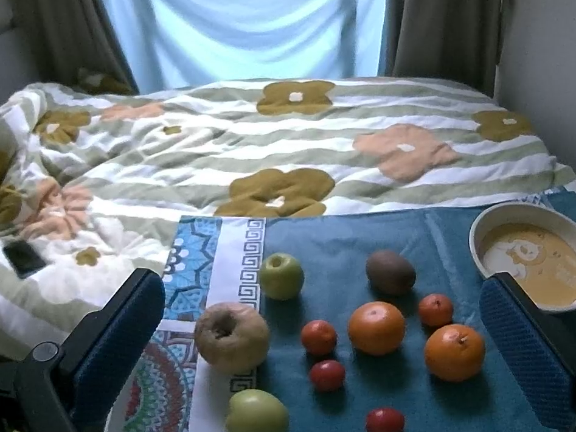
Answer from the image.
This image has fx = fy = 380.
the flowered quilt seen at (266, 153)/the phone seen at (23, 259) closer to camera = The phone
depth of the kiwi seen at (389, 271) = 403 mm
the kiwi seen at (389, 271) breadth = 62 mm
